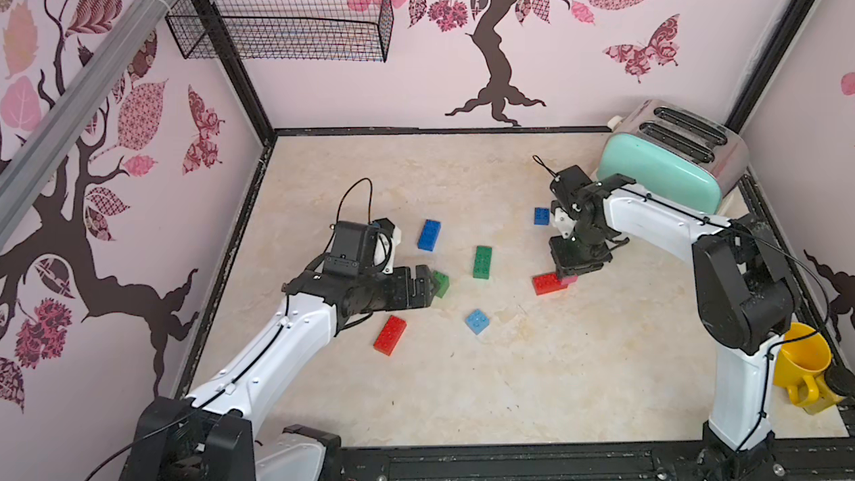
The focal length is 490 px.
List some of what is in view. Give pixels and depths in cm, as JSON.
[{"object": "red lego brick", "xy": [387, 340], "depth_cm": 88.3}, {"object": "long blue lego brick", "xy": [429, 240], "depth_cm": 101.4}, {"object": "long green lego brick", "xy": [481, 254], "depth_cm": 100.0}]
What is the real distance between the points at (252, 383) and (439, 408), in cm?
43.9
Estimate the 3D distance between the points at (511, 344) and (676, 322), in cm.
31.3
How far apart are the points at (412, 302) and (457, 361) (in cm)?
18.9
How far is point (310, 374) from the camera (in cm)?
85.5
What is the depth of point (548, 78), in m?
1.189
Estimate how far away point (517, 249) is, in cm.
102.5
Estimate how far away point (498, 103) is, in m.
1.231
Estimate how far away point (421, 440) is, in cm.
79.3
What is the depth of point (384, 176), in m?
1.147
